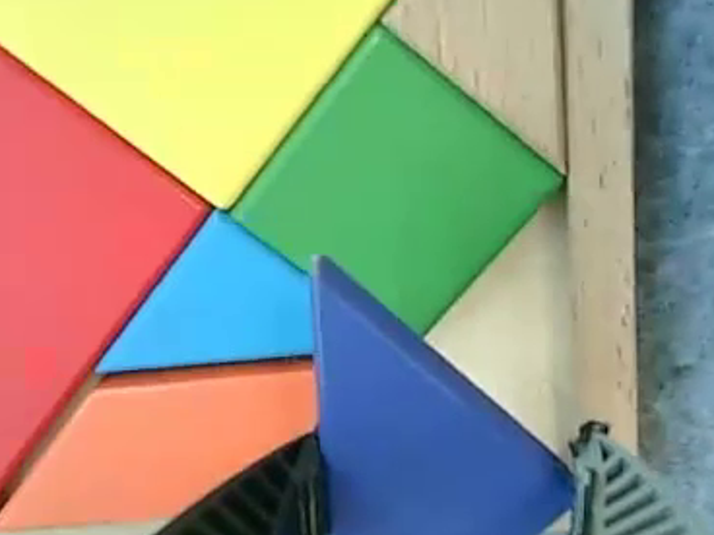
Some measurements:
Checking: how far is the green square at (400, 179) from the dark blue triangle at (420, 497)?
roughly 4.6 centimetres
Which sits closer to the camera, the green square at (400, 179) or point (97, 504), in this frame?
The green square at (400, 179) is nearer.
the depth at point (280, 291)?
Its depth is about 13.7 centimetres.
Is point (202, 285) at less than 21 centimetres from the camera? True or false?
true
